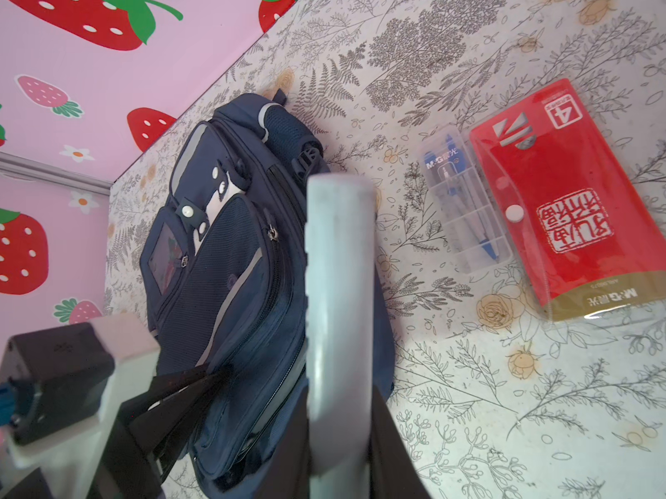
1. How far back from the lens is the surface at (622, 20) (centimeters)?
About 19.8 centimeters.
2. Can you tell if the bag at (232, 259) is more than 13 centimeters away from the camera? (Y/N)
Y
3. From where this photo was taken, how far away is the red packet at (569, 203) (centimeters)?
Roughly 20.0 centimeters.
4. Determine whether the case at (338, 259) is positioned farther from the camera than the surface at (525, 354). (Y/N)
N
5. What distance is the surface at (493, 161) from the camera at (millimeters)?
232 millimeters from the camera.
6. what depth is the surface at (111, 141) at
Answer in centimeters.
Depth: 67.4 centimeters.
